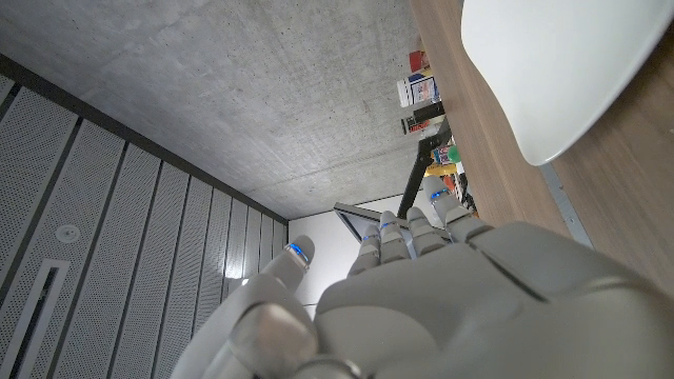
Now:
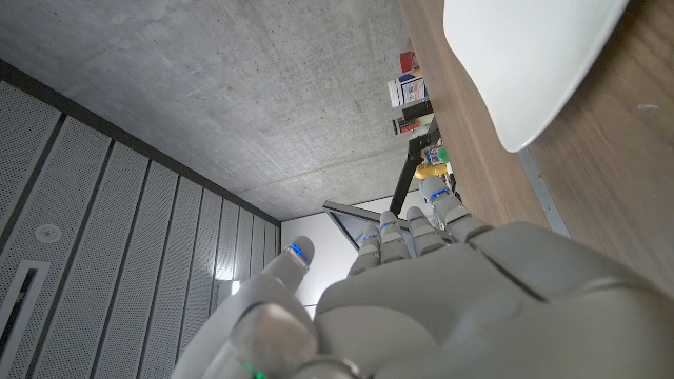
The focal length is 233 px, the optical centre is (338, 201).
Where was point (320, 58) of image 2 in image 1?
[329, 59]
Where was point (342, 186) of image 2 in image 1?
[350, 186]
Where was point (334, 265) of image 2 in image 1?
[340, 264]
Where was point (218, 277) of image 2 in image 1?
[228, 275]
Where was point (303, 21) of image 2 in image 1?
[312, 22]
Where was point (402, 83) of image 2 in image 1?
[412, 83]
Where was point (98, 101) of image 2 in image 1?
[113, 104]
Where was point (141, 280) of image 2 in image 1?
[155, 278]
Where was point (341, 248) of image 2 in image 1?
[349, 248]
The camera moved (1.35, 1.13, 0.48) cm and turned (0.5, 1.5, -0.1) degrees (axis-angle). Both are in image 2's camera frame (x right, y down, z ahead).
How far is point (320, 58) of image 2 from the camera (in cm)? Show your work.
Match in image 1: (329, 59)
Lens distortion: small, but non-square pixels can throw off triangulation
Depth: about 107.8 cm
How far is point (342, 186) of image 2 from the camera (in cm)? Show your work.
Match in image 1: (350, 186)
Lens distortion: small
Corrected for the turn = (350, 186) rotated by (-0.5, -1.5, 0.1) degrees = (344, 188)
Parallax in x = 344 - 342 = 2 px, too small to triangulate
Depth: about 217.5 cm
